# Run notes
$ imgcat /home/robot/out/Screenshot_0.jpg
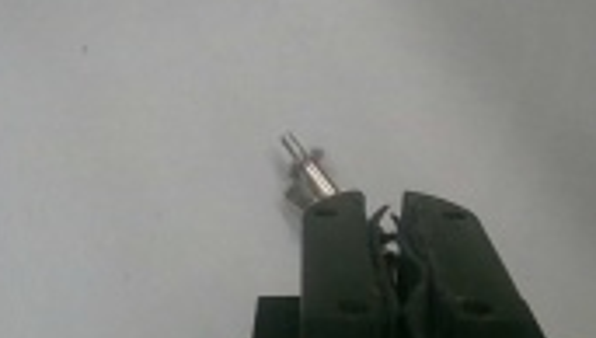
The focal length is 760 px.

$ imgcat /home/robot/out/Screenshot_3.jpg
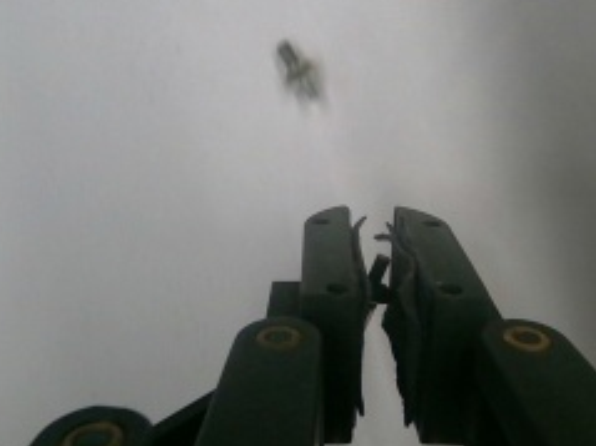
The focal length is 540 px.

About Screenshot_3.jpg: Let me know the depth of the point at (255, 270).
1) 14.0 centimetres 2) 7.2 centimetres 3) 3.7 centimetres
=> 1
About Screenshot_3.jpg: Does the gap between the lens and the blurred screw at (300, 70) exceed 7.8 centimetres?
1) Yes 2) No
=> 1
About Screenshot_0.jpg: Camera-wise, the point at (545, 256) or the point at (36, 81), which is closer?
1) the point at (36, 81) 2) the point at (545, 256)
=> 2
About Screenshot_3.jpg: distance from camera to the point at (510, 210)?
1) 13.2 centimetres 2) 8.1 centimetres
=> 1
